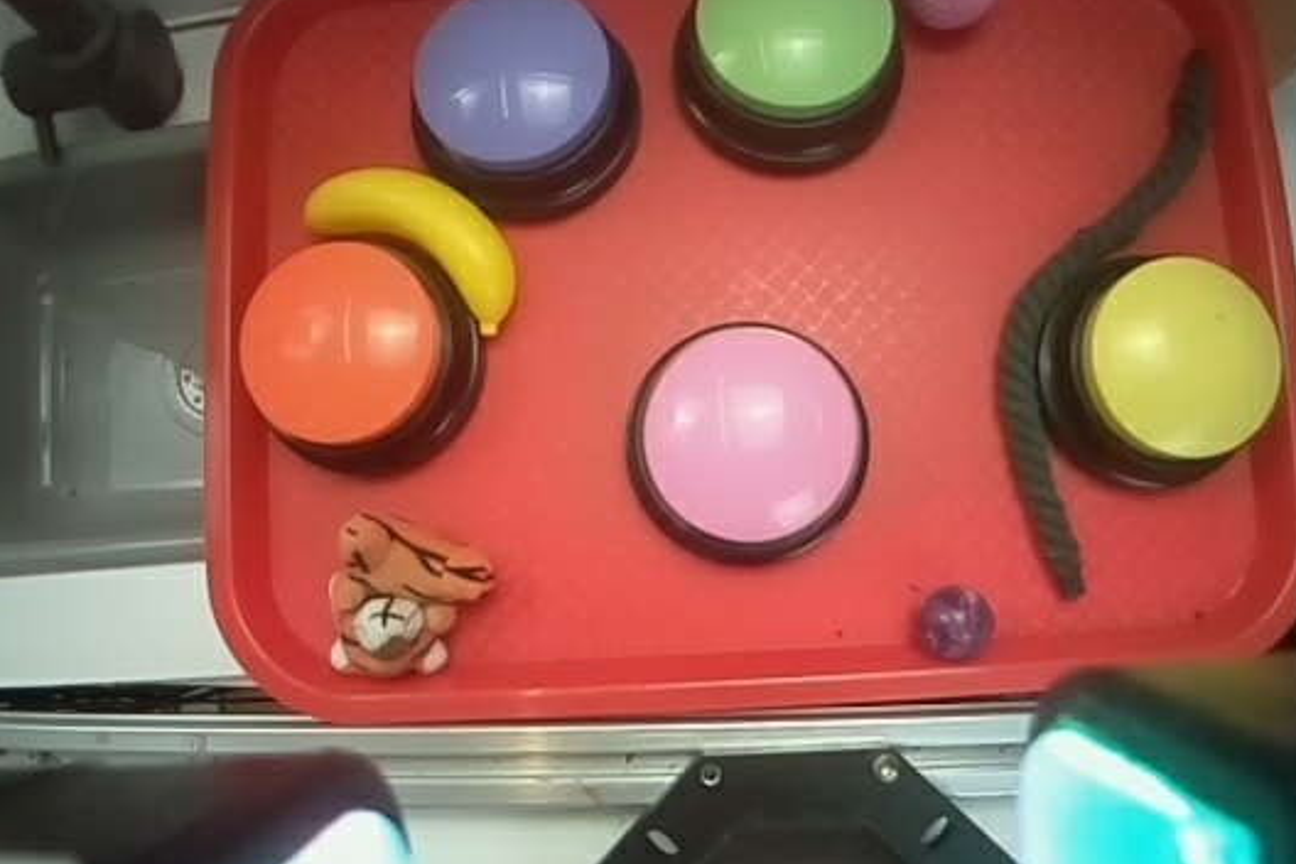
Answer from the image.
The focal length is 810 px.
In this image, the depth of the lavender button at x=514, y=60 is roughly 0.28 m.
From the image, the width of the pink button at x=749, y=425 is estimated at 0.08 m.
